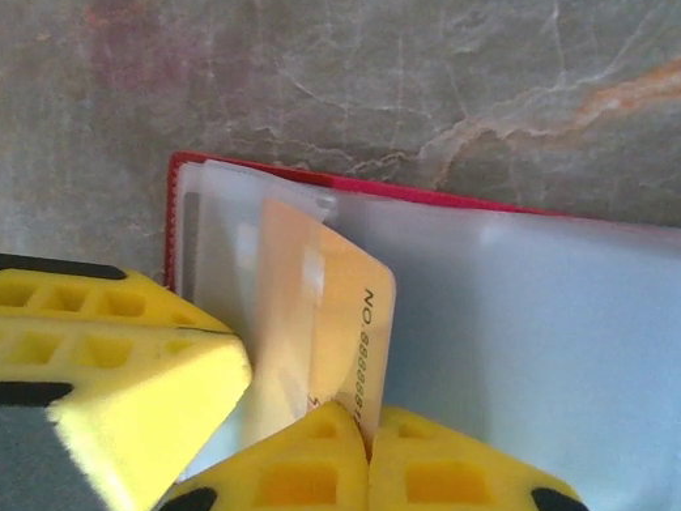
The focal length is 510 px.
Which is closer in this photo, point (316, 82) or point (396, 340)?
point (396, 340)

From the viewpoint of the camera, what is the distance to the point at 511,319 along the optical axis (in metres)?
0.080

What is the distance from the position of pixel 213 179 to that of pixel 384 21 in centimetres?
5.5

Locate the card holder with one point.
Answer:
[472, 204]

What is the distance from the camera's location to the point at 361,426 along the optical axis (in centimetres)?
8.3

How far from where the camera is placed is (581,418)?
0.074m

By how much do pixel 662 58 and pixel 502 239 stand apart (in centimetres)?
3.6

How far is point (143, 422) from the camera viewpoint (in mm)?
102

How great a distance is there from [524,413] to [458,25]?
71 mm

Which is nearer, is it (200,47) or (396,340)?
(396,340)

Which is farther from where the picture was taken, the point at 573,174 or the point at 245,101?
the point at 245,101

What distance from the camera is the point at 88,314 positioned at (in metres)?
0.115

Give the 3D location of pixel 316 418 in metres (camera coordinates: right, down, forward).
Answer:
(-0.004, 0.027, 0.085)

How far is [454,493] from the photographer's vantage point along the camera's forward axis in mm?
72

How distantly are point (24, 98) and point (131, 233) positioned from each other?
0.114 meters

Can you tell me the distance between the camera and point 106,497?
0.102 m

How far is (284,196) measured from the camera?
0.108 metres

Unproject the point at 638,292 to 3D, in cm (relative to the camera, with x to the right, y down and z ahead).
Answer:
(4.1, 0.5, 6.8)
